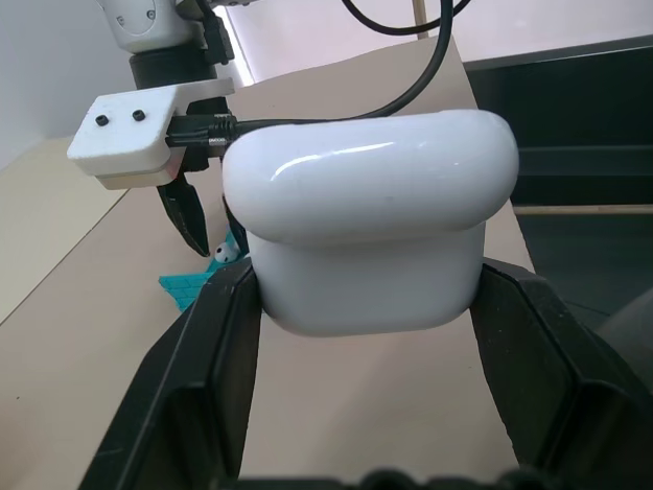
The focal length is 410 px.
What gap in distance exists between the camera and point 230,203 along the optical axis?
73 millimetres

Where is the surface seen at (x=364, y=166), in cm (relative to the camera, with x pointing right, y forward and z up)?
(0.6, 6.7, 1.3)

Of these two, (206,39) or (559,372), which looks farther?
(206,39)

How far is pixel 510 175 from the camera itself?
0.222 ft

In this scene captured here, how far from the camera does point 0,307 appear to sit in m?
0.333

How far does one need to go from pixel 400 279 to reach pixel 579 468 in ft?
0.142

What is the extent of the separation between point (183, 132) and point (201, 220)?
10.2 centimetres

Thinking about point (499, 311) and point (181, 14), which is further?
point (181, 14)

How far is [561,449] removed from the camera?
6.5 cm

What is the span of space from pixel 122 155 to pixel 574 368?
178 millimetres

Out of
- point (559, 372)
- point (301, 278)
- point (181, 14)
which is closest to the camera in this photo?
point (559, 372)

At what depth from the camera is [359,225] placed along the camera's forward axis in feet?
0.230

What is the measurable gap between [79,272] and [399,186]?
1.164 feet

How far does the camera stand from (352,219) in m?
0.069

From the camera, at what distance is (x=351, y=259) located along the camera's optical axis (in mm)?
83

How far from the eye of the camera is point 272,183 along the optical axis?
0.222 ft

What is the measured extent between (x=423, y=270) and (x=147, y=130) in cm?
14.8

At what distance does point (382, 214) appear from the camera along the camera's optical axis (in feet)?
0.226

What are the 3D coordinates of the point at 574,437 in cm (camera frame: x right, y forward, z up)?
(3.9, 6.3, -3.0)

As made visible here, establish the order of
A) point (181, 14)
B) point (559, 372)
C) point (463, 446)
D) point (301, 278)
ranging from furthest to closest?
point (181, 14) > point (463, 446) > point (301, 278) > point (559, 372)

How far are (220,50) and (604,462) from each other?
0.245 m

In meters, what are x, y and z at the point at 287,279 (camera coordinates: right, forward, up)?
(-0.008, 0.085, -0.007)

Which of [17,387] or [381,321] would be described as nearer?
[381,321]
